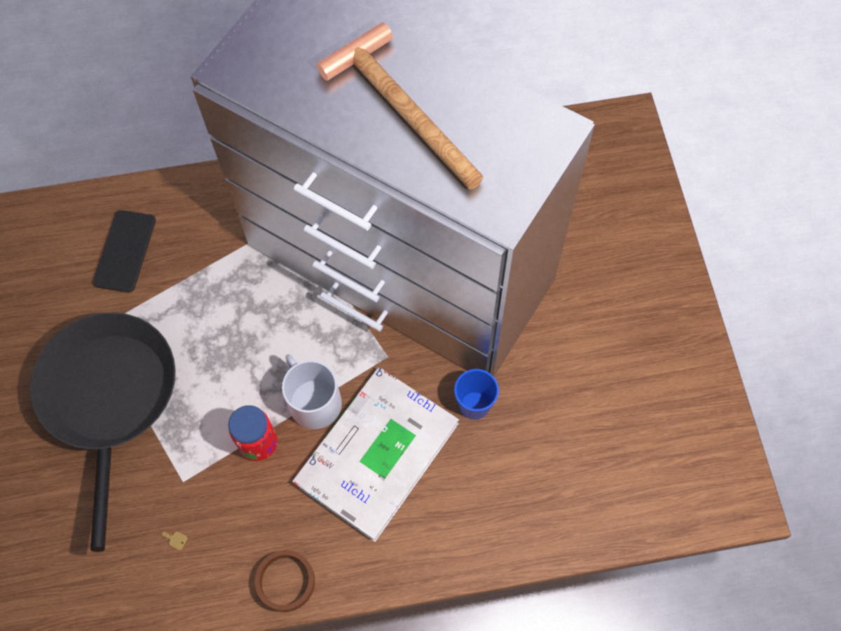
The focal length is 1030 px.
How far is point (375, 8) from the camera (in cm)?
291.9
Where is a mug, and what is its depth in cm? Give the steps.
Position in the image: (311, 393)
Edge pixels: (311, 360), (311, 428)
Span in pixels = 428 - 360 = 68 px
Actual span ≈ 11.2 cm
Depth = focal length · actual span / span in pixels = 1030 · 11.2 / 68 = 169.6 cm
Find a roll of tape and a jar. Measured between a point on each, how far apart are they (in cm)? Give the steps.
Roll of tape: at (267, 564), depth ≈ 161.2 cm
Jar: at (252, 432), depth ≈ 160.0 cm
Difference in the image plane ≈ 20.7 cm
Depth difference = 161.2 - 160.0 = 1.2 cm
Total distance = √(difference in the image plane² + depth difference²) = √(20.7² + 1.2²) = 20.7 cm
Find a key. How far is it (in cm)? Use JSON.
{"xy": [176, 540], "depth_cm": 164.3}
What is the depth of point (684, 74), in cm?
281.9
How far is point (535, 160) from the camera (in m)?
1.351
